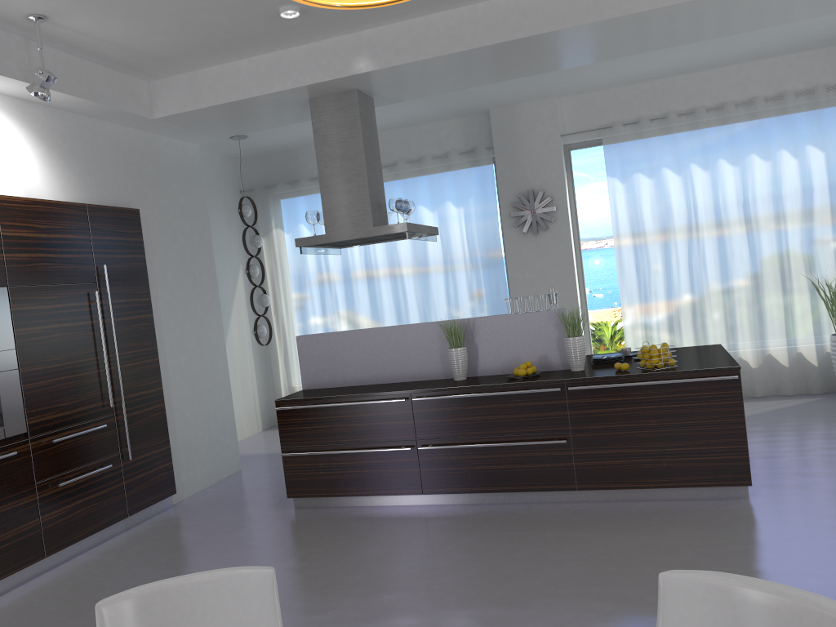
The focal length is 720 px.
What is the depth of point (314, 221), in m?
6.032
